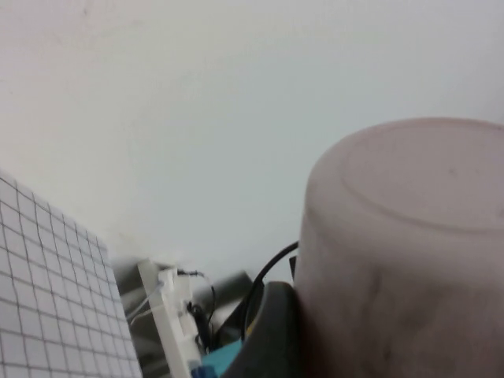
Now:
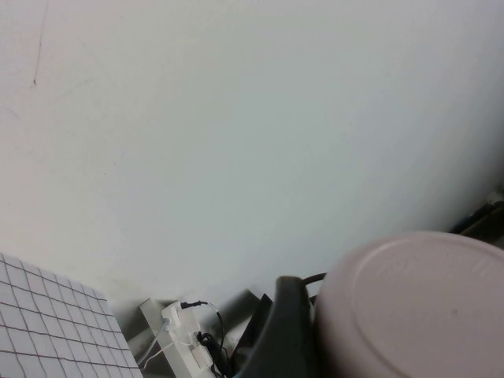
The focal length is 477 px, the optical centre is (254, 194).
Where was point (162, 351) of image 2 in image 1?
[151, 311]
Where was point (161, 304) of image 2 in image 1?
[159, 267]
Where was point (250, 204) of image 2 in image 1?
[265, 184]
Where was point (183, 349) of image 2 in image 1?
[172, 313]
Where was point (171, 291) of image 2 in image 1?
[169, 257]
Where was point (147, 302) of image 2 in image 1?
[145, 262]
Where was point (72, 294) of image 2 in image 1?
[76, 237]
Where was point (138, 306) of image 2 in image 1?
[136, 264]
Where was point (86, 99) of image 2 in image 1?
[126, 40]
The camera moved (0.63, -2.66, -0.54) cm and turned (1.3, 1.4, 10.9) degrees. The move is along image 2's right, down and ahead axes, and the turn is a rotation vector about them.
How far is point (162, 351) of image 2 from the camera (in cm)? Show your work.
Match in image 1: (151, 311)
Lens distortion: small
Corrected for the turn = (151, 311) rotated by (-1.3, -1.4, -10.9) degrees = (163, 342)
Parallax in y = 342 - 351 = -9 px, too small to triangulate
Estimated depth ~ 154.5 cm
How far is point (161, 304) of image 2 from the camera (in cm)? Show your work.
Match in image 1: (159, 267)
Lens distortion: small
Corrected for the turn = (159, 267) rotated by (-1.3, -1.4, -10.9) degrees = (163, 296)
Parallax in y = 296 - 304 = -8 px, too small to triangulate
Estimated depth ~ 156.6 cm
